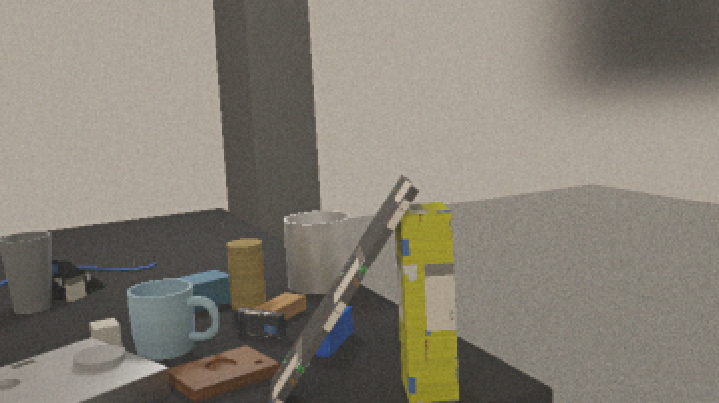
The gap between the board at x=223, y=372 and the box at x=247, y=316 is 56 millimeters.
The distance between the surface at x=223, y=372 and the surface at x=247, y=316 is 138 millimeters.
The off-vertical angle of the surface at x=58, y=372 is 90 degrees.
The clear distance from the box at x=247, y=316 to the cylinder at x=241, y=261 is 62 millimeters.
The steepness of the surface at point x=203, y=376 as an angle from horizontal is 5 degrees.
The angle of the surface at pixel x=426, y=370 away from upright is 0 degrees.
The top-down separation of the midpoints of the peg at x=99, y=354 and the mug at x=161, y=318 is 102 millimeters.
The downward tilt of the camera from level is 10 degrees.
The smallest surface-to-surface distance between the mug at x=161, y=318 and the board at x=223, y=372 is 30 millimeters.
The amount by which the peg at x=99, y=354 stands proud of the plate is 7 millimeters.
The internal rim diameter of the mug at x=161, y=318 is 64 millimeters.
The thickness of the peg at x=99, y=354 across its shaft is 50 millimeters.
